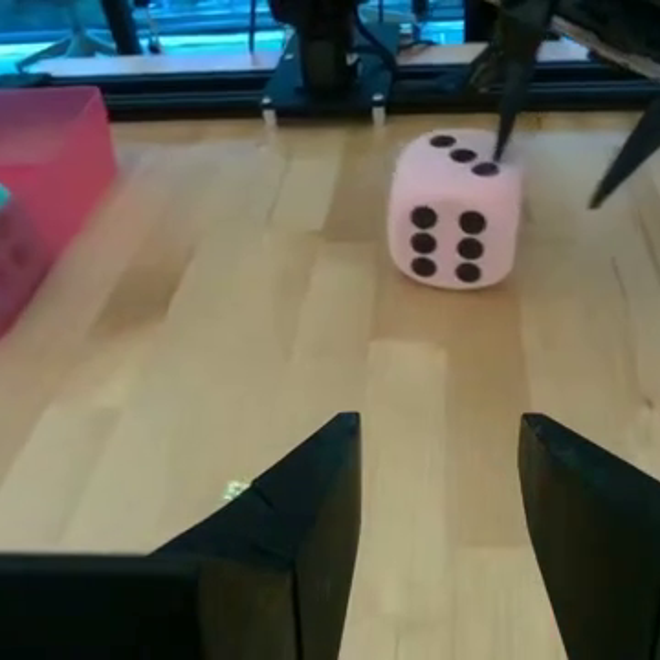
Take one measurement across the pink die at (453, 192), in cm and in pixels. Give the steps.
Real size ≈ 10.0 cm
Endpoints: (453, 129), (453, 288)
Apparent size = 288 - 129 = 159 px
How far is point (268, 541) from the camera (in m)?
0.061
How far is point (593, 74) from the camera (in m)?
0.563
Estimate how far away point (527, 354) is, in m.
0.349
